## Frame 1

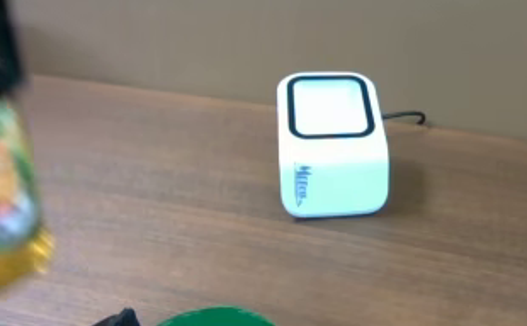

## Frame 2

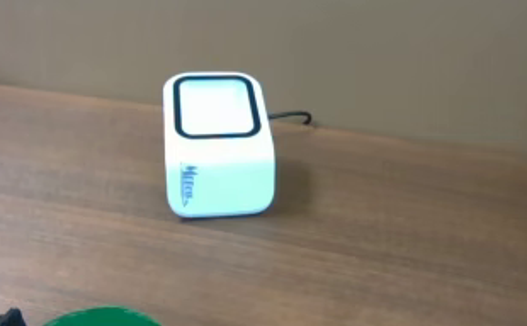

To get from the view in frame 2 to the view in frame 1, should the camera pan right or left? Left
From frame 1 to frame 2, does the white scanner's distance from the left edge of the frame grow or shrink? Shrink
